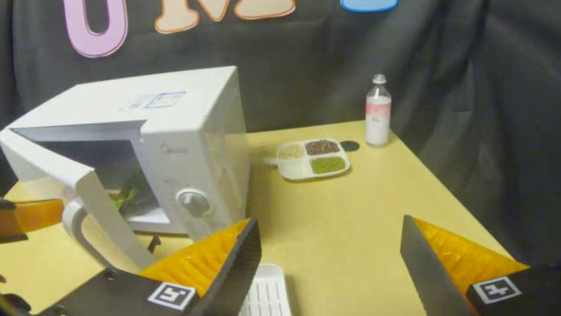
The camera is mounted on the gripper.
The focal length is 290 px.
Compute the depth of point (277, 296) in camera coordinates.
33.0 cm

What distance separates point (406, 161) from the camera?
57.8 cm

Which sits closer to the camera, point (477, 227) or point (169, 118), in this frame?
Point (169, 118)

how far away is point (523, 141) from the camera in this shot
61.1 cm

Is point (219, 227) in excess of 30 cm from the lens? Write 1 for yes and 0 for no.
1

